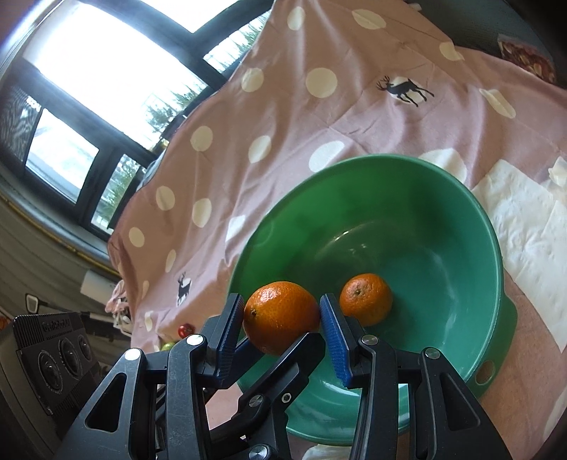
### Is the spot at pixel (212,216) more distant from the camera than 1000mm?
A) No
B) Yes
A) No

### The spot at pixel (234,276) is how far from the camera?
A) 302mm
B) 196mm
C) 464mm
B) 196mm

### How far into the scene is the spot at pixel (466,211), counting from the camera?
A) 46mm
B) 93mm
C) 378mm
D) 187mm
B) 93mm

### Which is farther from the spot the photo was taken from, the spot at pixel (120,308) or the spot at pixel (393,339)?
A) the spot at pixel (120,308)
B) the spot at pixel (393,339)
A) the spot at pixel (120,308)

